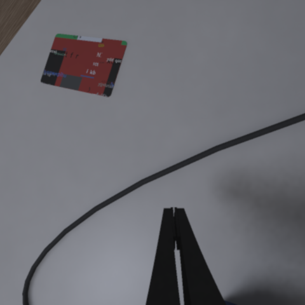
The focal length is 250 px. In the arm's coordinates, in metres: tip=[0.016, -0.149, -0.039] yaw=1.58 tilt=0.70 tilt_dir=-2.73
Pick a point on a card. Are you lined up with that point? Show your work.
Card: pixel (84, 63)
Spot straight below the gripper: (189, 208)
Offset right in the image ≈ -0.099 m
Offset up in the image ≈ 0.134 m
Image right, in the arm's axes = (cos(yaw), sin(yaw)) = (cos(1.58), sin(1.58)) = (-0.009, 1.000)
Image up, in the arm's axes = (-sin(yaw), cos(yaw)) = (-1.000, -0.009)
Move = offset right × image right + offset up × image up = -0.099 × (-0.009, 1.000) + 0.134 × (-1.000, -0.009) = (-0.133, -0.100) m
New position = tip + move = (0.016, -0.149) + (-0.133, -0.100) = (-0.117, -0.249) m
Distance to move = √((-0.133)² + (-0.100)²) = 0.166 m
Lined up (within 0.02 m)? 0.166 ≥ 0.02, so no
